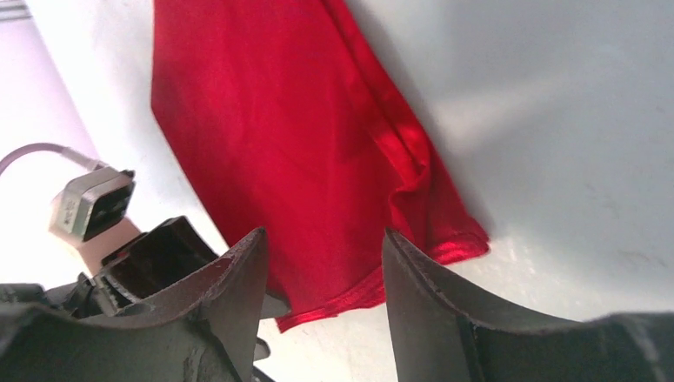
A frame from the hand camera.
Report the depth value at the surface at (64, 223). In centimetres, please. about 25.2 centimetres
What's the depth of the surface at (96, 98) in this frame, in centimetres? about 56.6 centimetres
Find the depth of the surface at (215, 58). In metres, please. about 0.224 metres
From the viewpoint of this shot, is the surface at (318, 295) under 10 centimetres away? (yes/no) no
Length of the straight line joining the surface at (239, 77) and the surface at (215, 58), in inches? about 0.9 inches
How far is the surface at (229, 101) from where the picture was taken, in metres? about 0.236 metres
